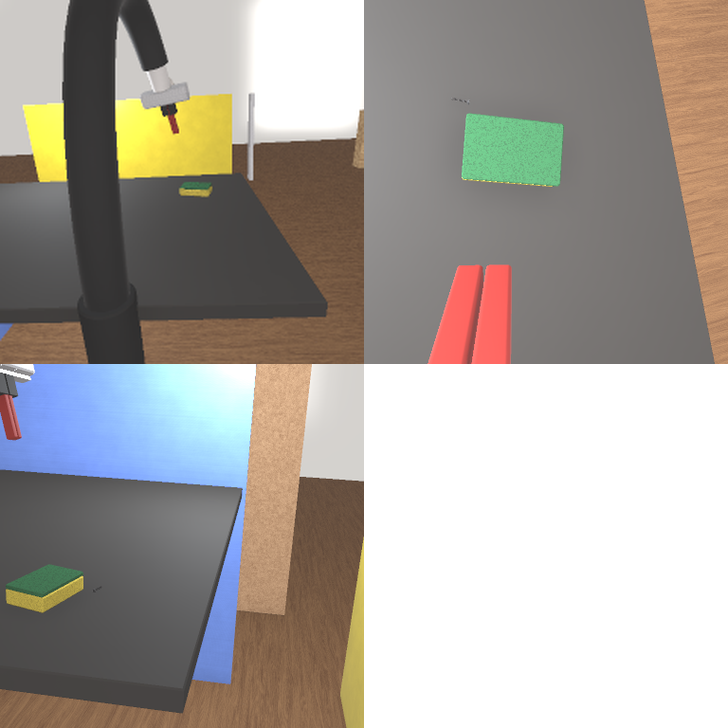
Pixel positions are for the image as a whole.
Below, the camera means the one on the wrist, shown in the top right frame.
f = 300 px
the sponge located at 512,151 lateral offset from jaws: right 0.008 meters
